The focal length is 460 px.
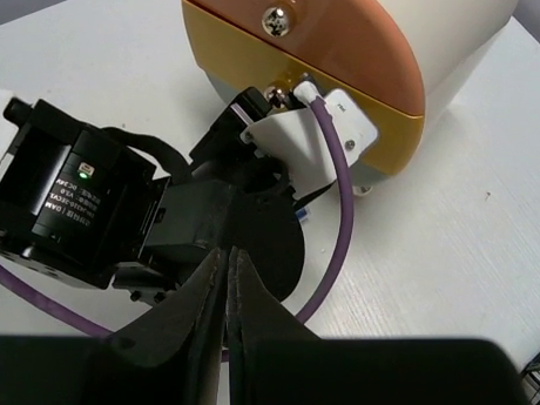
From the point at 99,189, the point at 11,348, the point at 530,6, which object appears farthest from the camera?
the point at 530,6

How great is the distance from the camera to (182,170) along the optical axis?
0.883 feet

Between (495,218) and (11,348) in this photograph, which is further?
(495,218)

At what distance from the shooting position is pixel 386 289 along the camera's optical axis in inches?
17.30

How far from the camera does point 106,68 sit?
0.582 meters

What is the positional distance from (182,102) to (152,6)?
178 mm

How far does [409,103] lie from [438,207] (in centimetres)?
19.9

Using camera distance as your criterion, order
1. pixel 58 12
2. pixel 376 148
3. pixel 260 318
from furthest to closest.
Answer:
pixel 58 12
pixel 376 148
pixel 260 318

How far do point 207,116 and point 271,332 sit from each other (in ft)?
1.567

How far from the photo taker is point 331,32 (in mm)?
298

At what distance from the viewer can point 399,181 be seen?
1.604ft

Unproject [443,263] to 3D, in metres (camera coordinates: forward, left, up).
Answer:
(0.448, -0.166, -0.059)

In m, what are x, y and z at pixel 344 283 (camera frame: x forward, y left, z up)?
(0.444, -0.071, -0.078)

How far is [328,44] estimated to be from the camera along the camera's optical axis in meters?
0.307

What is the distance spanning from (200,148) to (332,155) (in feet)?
0.434

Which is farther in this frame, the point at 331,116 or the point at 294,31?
the point at 294,31

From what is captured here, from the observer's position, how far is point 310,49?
0.322 meters

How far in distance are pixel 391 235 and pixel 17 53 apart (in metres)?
0.539

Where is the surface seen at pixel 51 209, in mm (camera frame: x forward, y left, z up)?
(218, 106, -3)

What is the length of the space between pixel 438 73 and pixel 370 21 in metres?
0.060

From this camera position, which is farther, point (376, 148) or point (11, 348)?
point (376, 148)

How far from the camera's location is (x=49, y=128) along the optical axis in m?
0.223

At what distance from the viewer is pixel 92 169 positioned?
0.768ft
